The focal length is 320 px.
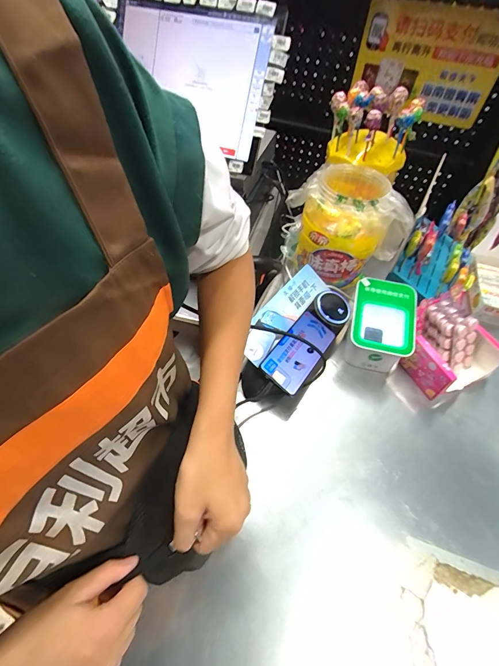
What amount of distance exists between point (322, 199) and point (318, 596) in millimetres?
567

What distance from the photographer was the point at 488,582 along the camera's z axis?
0.41 meters

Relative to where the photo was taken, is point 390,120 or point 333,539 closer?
point 333,539

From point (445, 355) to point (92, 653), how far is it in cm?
59.4

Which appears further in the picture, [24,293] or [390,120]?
[390,120]

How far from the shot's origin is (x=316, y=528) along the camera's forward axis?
1.434 feet

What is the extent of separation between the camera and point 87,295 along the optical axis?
188 mm

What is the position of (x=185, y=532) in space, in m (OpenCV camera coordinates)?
(-0.054, 0.170, 0.276)

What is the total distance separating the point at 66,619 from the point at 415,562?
1.312ft

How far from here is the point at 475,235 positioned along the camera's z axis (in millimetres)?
824

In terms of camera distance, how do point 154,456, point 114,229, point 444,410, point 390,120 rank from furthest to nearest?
1. point 390,120
2. point 444,410
3. point 154,456
4. point 114,229

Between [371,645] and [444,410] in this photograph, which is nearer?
[371,645]

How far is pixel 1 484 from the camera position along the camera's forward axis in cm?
18.5

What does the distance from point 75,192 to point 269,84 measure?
1.897ft

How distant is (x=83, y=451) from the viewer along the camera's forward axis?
0.23 m

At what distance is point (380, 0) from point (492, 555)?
44.78 inches

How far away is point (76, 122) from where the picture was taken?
170 millimetres

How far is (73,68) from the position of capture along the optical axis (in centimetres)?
16.3

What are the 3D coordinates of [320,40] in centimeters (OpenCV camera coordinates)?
(17.6, -72.7, 80.3)

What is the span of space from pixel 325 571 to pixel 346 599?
1.39 inches

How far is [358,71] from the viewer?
830mm

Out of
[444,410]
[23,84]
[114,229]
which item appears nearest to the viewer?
[23,84]

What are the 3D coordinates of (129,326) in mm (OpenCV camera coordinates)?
(-81, -4, 219)
